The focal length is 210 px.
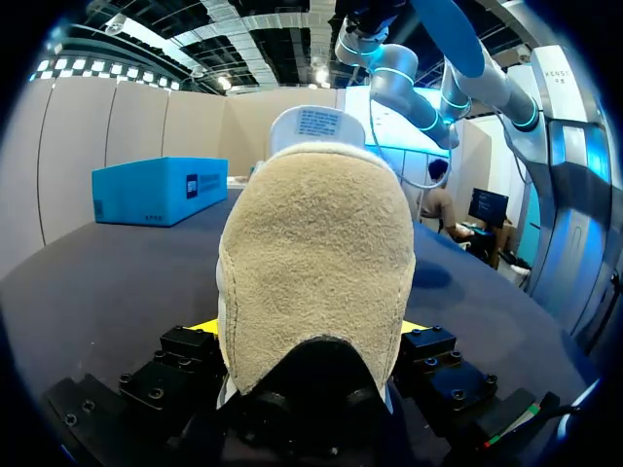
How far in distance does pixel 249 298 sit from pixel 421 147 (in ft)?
6.393

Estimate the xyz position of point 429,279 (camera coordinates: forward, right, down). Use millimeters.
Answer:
(241, 163, 56)

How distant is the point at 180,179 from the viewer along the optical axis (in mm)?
363

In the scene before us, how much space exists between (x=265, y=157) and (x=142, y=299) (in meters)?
2.463

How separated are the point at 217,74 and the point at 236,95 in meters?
3.535

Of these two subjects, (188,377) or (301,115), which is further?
(301,115)

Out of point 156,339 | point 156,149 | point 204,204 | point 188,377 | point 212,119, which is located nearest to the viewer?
point 188,377

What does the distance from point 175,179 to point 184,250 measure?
7.32 inches

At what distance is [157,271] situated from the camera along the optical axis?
0.641 feet

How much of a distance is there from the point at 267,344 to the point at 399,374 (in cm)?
5.7

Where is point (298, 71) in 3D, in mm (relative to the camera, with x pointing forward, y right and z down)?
(4134, -296, -4436)

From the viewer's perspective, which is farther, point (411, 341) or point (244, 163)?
point (244, 163)

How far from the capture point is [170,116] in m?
1.668

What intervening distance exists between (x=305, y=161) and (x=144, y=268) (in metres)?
0.254

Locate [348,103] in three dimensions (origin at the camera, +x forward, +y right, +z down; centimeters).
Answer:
(172.2, 39.6, -135.6)

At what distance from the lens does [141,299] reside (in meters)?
0.145

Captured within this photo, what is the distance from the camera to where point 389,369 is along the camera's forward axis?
0.058 m

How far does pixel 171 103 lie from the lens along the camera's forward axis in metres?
1.602

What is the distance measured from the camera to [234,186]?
1700 millimetres

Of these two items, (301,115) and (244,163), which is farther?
(244,163)

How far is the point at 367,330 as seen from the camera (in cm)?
5.7

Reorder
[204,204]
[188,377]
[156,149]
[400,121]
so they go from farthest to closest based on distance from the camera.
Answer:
1. [156,149]
2. [400,121]
3. [204,204]
4. [188,377]

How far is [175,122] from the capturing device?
175.7 cm
